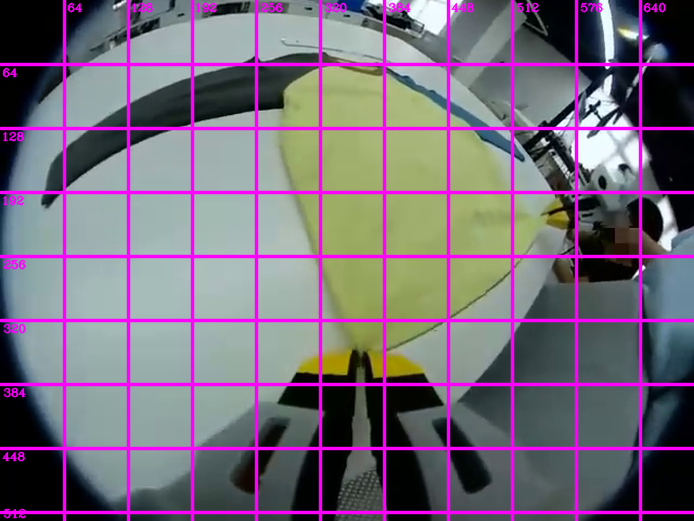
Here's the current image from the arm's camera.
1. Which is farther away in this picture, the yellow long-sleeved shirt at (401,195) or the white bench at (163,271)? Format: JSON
{"answer": "yellow long-sleeved shirt"}
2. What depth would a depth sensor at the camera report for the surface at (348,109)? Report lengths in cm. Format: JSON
{"answer_cm": 22.7}
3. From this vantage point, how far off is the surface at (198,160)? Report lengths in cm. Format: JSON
{"answer_cm": 14.1}
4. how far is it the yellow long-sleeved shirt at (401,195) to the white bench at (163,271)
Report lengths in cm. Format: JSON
{"answer_cm": 19.0}
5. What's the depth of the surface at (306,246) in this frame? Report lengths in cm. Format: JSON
{"answer_cm": 14.4}
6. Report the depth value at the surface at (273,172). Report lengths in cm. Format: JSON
{"answer_cm": 16.0}
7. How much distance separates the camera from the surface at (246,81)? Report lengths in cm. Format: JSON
{"answer_cm": 19.1}
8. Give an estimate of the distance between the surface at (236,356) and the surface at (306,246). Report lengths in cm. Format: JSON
{"answer_cm": 8.0}
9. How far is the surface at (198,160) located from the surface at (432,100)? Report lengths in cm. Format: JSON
{"answer_cm": 40.8}
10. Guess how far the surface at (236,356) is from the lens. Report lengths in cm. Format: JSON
{"answer_cm": 10.1}
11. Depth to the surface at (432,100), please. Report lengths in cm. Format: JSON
{"answer_cm": 34.9}
